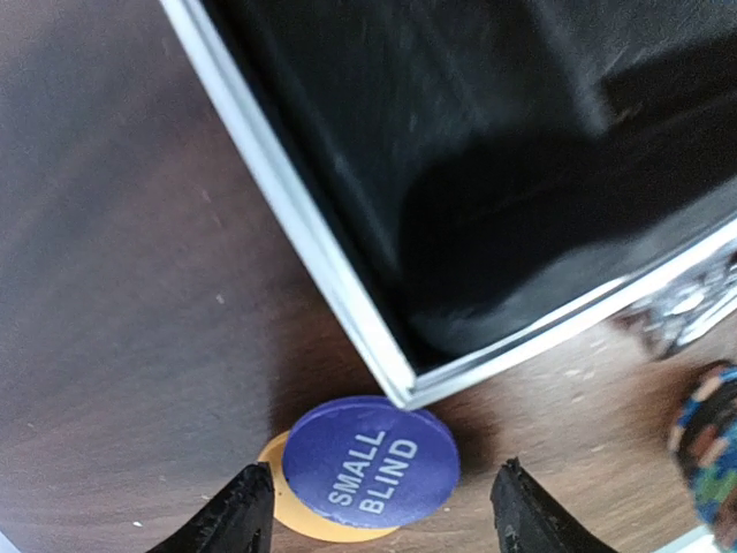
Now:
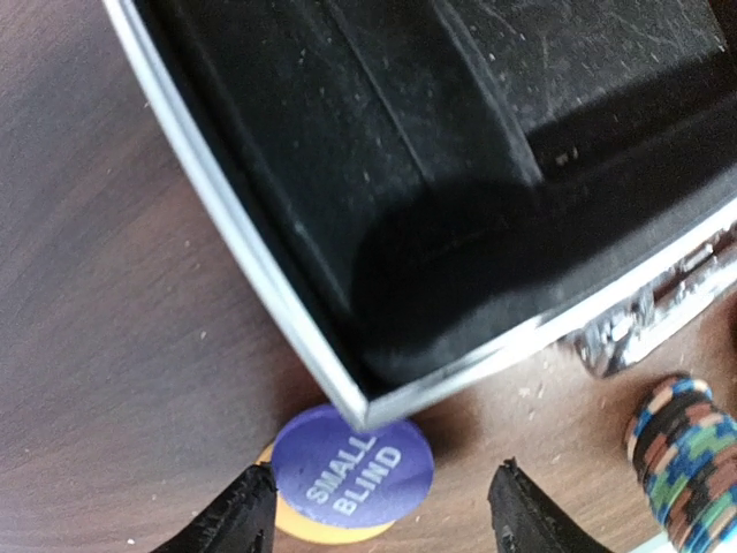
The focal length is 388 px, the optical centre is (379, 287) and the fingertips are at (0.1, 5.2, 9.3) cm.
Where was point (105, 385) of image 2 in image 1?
[112, 355]
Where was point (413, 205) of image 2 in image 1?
[463, 158]
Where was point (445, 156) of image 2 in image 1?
[499, 104]
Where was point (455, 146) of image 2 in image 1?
[511, 93]
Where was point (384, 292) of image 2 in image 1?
[432, 251]
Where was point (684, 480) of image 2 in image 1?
[731, 476]
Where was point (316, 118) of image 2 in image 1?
[357, 54]
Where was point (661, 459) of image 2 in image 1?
[710, 451]
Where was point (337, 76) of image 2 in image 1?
[380, 10]
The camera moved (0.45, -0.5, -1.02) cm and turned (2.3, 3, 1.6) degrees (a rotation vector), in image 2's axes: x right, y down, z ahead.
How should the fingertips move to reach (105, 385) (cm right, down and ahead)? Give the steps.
In image 1: (112, 355)
Lens distortion: too large to triangulate
Depth ≈ 9.8 cm
Right of the camera ≈ -8.6 cm
Down from the camera ≈ 3.1 cm
Offset = (right, down, depth) - fingertips = (-8.6, 3.1, 9.8) - (0.1, 5.2, 9.3) = (-8.7, -2.1, 0.5) cm
If I closed now, would that point be between the fingertips? no
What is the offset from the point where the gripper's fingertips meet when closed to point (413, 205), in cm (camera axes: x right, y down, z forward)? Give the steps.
In image 1: (463, 158)
Lens distortion: too large to triangulate
Depth ≈ 8.2 cm
Right of the camera = (x - centre x) * depth / focal length = (413 - 379) * 8.2 / 388 = 0.7 cm
Down from the camera = (y - centre y) * depth / focal length = (205 - 287) * 8.2 / 388 = -1.7 cm
Offset = (right, down, depth) - fingertips = (0.7, -1.7, 8.2) - (0.1, 5.2, 9.3) = (0.6, -6.9, -1.1) cm
If I closed now, would that point be between the fingertips? no
